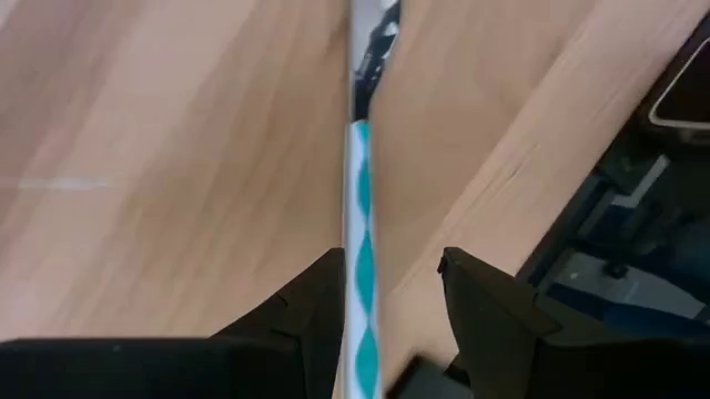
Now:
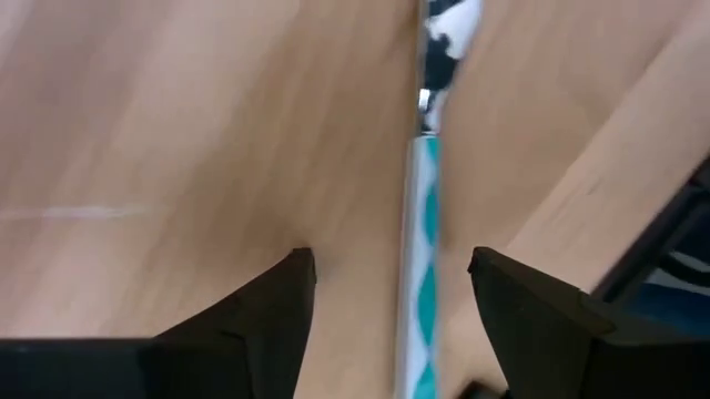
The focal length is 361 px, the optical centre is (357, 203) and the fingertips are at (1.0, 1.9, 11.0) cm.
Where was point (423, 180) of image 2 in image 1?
[357, 157]
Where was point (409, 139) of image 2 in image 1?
[346, 123]
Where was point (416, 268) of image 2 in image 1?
[354, 237]
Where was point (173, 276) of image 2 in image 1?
[134, 247]
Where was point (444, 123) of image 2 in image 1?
[375, 114]
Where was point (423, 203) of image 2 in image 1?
[358, 177]
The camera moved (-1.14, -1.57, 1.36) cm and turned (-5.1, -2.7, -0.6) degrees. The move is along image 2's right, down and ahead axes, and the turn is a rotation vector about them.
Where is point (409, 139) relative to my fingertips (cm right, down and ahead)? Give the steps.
In image 1: (346, 123)
Lens distortion: small
Corrected for the turn = (346, 123) rotated by (5.1, 2.7, 0.6) degrees = (364, 89)
Parallax in y = 89 − 139 = -50 px
Pixels from centre = 89 − 203 = -114 px
Depth = (focal length × move down − pixels from centre × move ahead) / parallax = (361 × (-1.57) − (-114) × 1.36) / (-50) = (-566.77 − (-155.04)) / (-50) = -411.73 / (-50) = 8.2 cm
Right of the camera = (x − centre x) × depth / focal length = (409 − 357) × 8.2 / 361 = 1.2 cm
Down from the camera = (y − centre y) × depth / focal length = (139 − 203) × 8.2 / 361 = -1.5 cm
Offset = (right, down, depth) − fingertips = (1.2, -1.5, 8.2) − (1.0, 1.9, 11.0) = (0.2, -3.4, -2.8) cm
Between the fingers? no
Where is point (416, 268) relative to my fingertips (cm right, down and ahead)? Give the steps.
In image 1: (354, 237)
Lens distortion: small
Corrected for the turn = (354, 237) rotated by (5.1, 2.7, 0.6) degrees = (371, 205)
Parallax in y = 205 − 268 = -63 px
Pixels from centre = 205 − 203 = 2 px
Depth = (focal length × move down − pixels from centre × move ahead) / parallax = (361 × (-1.57) − 2 × 1.36) / (-63) = (-566.77 − 2.72) / (-63) = -569.49 / (-63) = 9.0 cm
Right of the camera = (x − centre x) × depth / focal length = (416 − 357) × 9.0 / 361 = 1.5 cm
Down from the camera = (y − centre y) × depth / focal length = (268 − 203) × 9.0 / 361 = 1.6 cm
Offset = (right, down, depth) − fingertips = (1.5, 1.6, 9.0) − (1.0, 1.9, 11.0) = (0.5, -0.3, -2.0) cm
Between the fingers? yes
